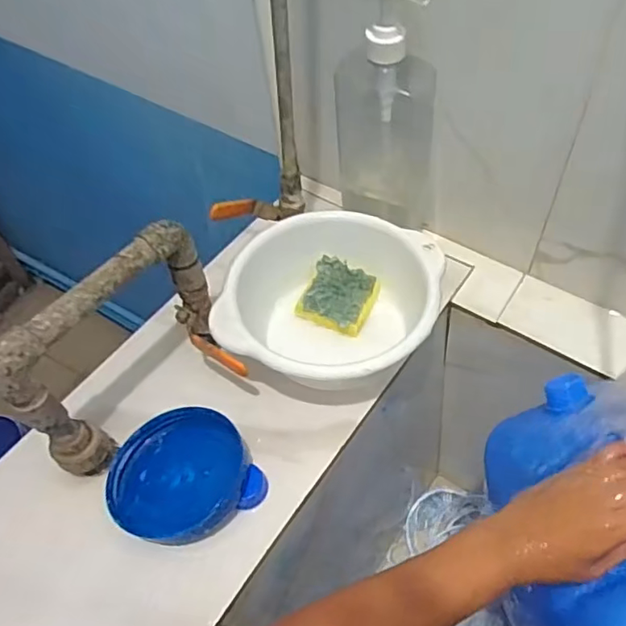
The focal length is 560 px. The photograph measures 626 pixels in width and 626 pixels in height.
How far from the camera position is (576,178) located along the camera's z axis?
1.774ft

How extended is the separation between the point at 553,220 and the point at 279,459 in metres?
0.375

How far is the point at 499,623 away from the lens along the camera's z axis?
0.721 meters

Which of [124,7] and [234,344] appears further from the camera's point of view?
[124,7]

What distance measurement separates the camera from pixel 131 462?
0.530m

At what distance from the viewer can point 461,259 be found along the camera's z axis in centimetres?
67.4

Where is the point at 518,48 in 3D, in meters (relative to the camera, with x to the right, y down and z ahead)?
(0.182, -0.226, 0.512)

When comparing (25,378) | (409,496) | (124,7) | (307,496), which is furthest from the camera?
(124,7)

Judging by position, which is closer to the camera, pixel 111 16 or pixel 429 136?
pixel 429 136

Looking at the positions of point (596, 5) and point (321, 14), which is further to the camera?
point (321, 14)

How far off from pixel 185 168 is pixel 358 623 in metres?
0.872

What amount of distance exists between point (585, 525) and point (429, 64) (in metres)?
0.426

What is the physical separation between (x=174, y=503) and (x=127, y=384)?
17.0cm

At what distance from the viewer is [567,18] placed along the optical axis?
1.553ft

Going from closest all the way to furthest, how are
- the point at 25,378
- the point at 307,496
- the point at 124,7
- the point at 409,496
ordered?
the point at 25,378 → the point at 307,496 → the point at 409,496 → the point at 124,7

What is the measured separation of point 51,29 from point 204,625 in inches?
40.11

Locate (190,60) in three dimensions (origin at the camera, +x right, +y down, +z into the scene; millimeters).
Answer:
(-219, -461, 1180)

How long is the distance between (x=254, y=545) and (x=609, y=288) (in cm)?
45.5

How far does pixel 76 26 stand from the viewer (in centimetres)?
110.1

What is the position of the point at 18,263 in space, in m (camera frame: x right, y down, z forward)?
(-0.884, -0.130, 1.886)

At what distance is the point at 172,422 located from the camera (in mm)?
540

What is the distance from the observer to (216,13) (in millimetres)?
1138

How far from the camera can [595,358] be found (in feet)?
1.838
